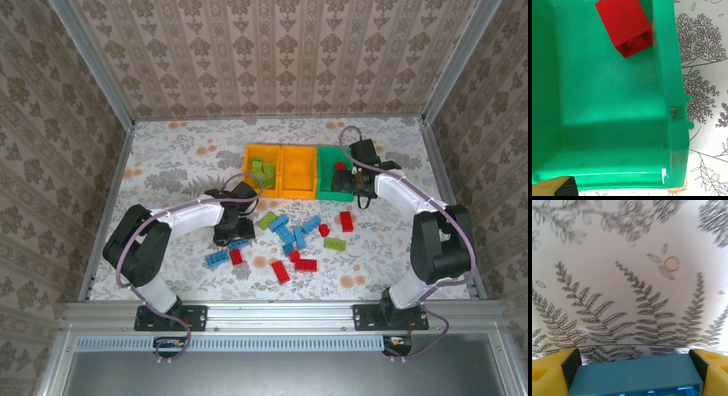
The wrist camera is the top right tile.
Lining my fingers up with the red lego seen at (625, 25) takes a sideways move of 0.8 in left.
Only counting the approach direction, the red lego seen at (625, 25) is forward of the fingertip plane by 3.3 in.
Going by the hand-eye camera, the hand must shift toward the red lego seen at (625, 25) up.
